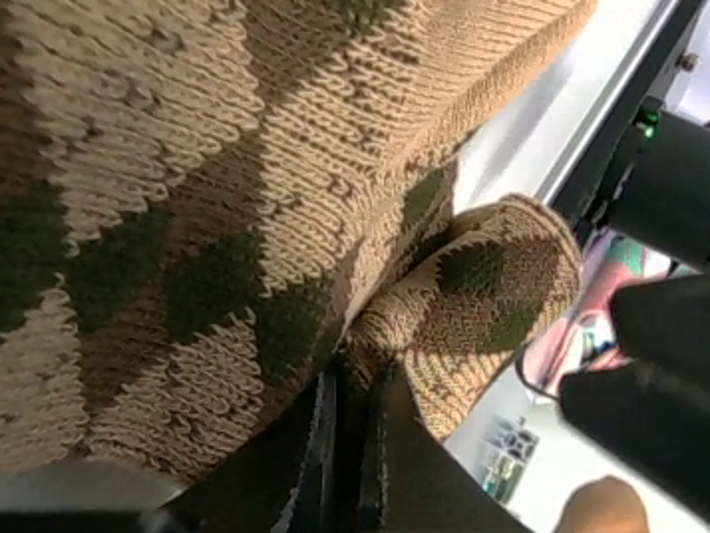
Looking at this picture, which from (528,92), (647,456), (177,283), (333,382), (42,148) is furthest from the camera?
(528,92)

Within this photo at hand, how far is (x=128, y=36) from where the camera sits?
81 millimetres

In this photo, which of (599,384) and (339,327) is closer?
(339,327)

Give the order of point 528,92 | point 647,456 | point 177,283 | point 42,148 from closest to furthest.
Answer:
point 42,148, point 177,283, point 647,456, point 528,92

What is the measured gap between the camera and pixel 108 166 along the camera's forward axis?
0.087 meters

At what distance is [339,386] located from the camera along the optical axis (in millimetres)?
130

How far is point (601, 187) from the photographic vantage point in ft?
1.169

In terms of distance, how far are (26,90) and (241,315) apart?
0.048 meters

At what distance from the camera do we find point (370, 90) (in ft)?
0.362

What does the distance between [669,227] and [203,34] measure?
310 mm

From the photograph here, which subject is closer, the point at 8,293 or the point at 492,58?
the point at 8,293

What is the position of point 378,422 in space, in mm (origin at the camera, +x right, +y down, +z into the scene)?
(3, 22, 108)

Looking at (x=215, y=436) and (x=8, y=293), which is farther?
(x=215, y=436)

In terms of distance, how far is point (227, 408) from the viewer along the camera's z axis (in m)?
0.122

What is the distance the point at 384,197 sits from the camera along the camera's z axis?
0.418 ft

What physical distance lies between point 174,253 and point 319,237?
0.024 meters

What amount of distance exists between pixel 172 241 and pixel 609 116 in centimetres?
29.4

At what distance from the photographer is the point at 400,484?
86 mm

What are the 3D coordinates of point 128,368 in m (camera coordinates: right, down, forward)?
(-0.030, 0.014, 0.105)

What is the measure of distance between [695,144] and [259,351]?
29.2 cm

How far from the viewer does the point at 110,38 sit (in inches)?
3.14

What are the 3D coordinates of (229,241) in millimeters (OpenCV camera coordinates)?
(-17, -3, 107)
